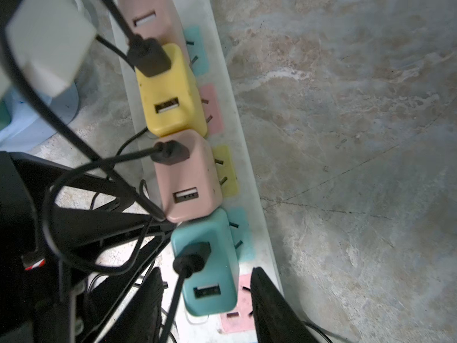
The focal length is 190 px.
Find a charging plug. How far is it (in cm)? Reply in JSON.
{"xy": [147, 56], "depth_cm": 8.4}
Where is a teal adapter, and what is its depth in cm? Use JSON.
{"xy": [210, 288], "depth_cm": 9.2}
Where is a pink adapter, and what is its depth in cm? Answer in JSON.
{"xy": [189, 186], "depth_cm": 9.2}
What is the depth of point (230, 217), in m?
0.134
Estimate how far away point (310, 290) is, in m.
0.153
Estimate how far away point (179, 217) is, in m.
0.092
